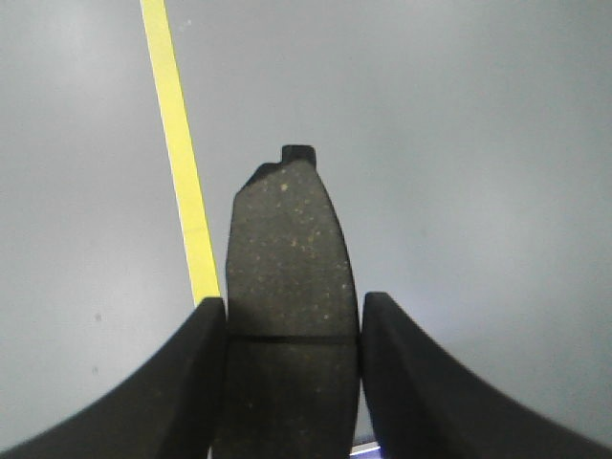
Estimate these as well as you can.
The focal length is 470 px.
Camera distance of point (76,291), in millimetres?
It's about 1007 millimetres away.

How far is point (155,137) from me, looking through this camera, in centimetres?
Estimated at 109.2 centimetres.

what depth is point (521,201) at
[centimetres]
107.3 centimetres.

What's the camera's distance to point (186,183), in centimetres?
About 107.3 centimetres.

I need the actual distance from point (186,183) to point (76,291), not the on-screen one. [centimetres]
~32.5 centimetres

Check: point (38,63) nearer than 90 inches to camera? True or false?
true

